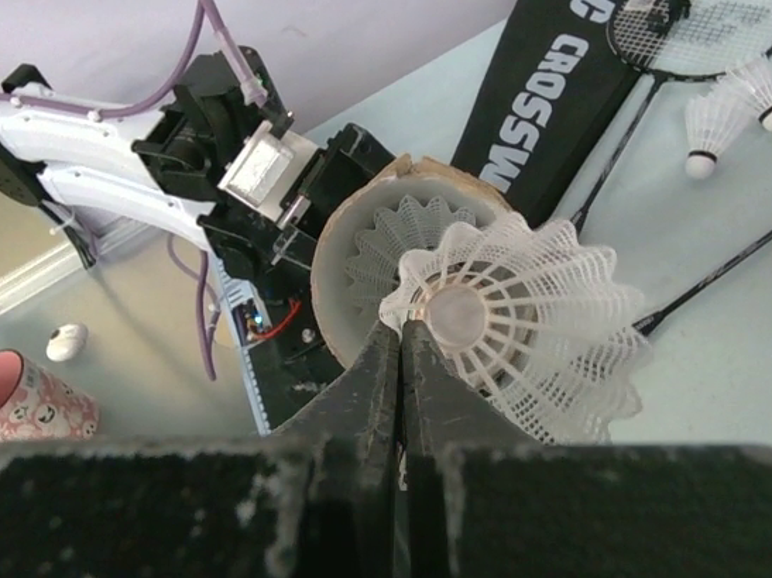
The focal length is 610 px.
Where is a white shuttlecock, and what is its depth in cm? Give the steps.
Position in the image: (748, 81)
Edge pixels: (738, 67), (768, 129)
Size in the image = √((768 - 738)² + (129 - 67)²) = 69 px
True size ≈ 7.1 cm
Depth = focal length × true size / size in the image = 610 × 7.1 / 69 = 62.8 cm
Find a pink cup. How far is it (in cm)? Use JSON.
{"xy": [9, 405], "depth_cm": 56.6}
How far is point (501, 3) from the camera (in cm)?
93.5
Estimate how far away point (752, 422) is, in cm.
45.7
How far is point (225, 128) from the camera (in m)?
0.440
